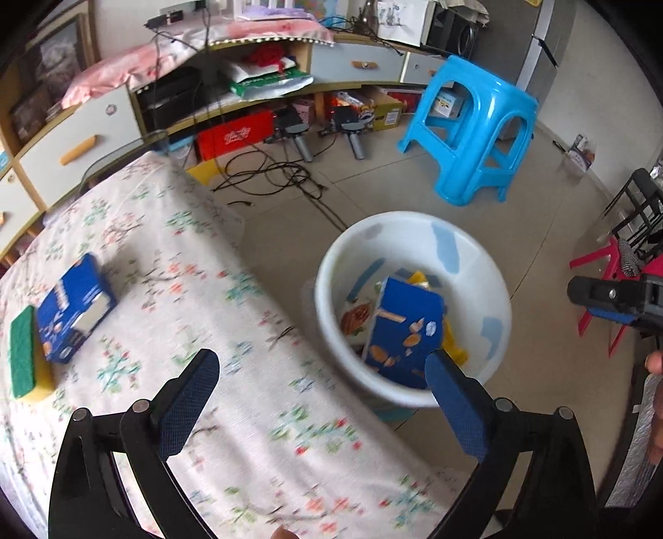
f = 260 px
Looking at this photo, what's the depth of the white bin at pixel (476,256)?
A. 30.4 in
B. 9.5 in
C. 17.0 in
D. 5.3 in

B

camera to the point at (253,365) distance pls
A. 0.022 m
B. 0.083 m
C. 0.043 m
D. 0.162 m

D

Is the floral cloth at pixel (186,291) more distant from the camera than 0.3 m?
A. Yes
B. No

B

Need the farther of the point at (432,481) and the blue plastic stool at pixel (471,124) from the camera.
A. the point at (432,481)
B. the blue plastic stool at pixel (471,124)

B

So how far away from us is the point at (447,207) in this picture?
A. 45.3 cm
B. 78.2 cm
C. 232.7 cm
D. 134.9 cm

B

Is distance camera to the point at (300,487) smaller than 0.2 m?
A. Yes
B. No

A

